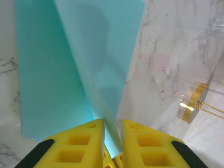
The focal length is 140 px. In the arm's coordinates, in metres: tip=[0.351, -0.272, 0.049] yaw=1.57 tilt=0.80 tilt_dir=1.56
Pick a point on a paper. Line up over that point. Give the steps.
Paper: at (70, 63)
Where the gripper would land: (81, 101)
Gap right in the picture ≈ -0.004 m
Gap up in the picture ≈ 0.037 m
Picture right, in the arm's axes = (cos(yaw), sin(yaw)) = (cos(1.57), sin(1.57)) = (0.001, 1.000)
Picture up, in the arm's axes = (-sin(yaw), cos(yaw)) = (-1.000, 0.001)
Move = gap right × picture right + gap up × picture up = -0.004 × (0.001, 1.000) + 0.037 × (-1.000, 0.001) = (-0.037, -0.004) m
Target = tip + move = (0.351, -0.272) + (-0.037, -0.004) = (0.314, -0.276) m
Length of the move = √((-0.037)² + (-0.004)²) = 0.037 m
Lined up already (within 0.02 m)? 0.037 ≥ 0.02, so no
